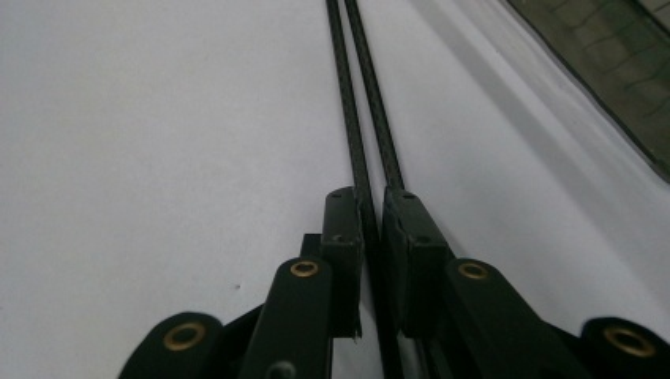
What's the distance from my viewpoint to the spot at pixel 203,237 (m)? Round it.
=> 0.11 m from the camera.
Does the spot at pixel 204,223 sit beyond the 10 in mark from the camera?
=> No.
